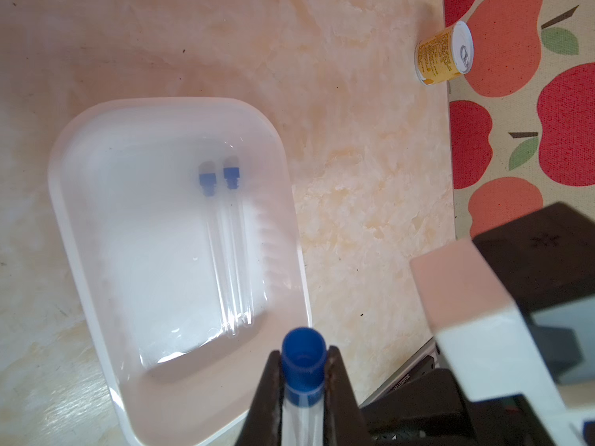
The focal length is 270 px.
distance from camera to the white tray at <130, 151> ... 0.224 meters
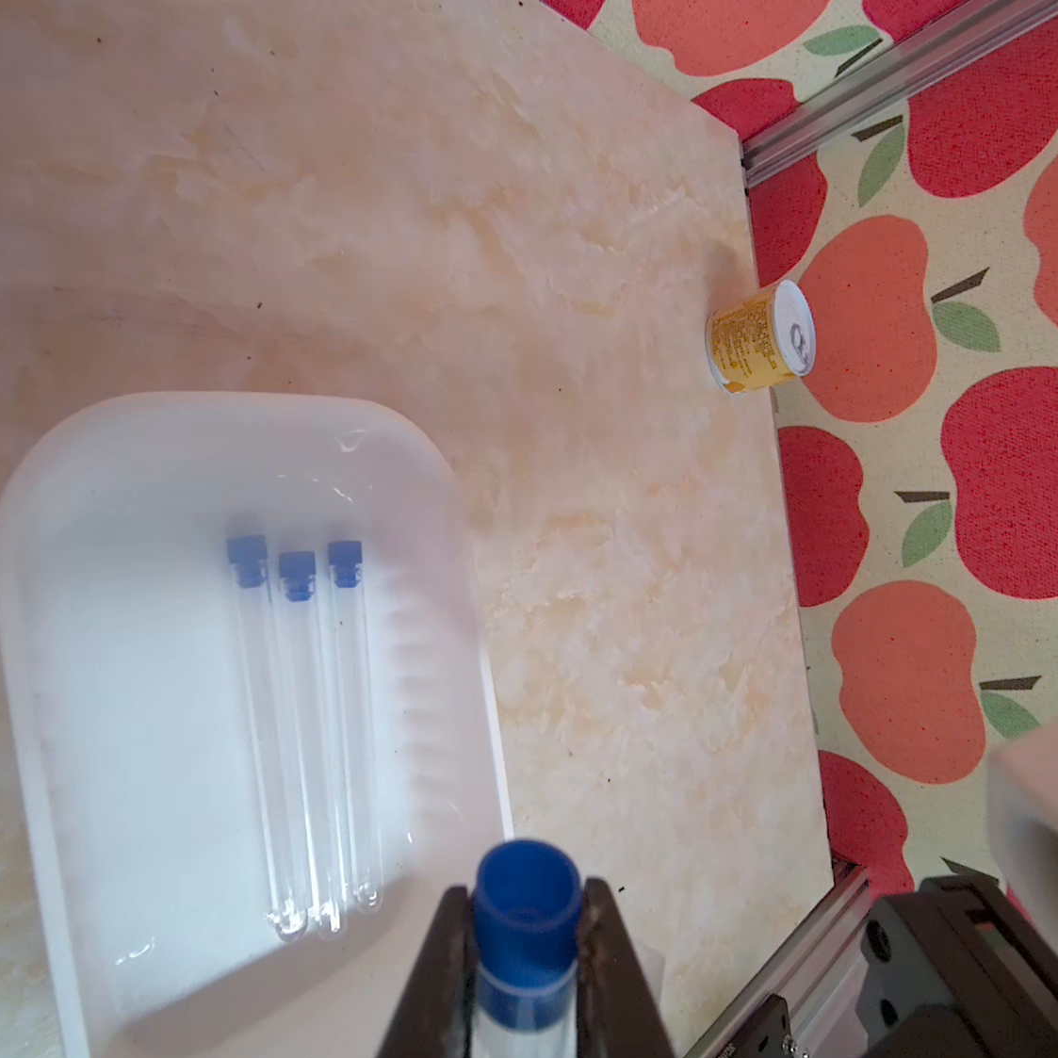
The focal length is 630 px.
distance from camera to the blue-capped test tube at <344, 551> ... 0.298 meters
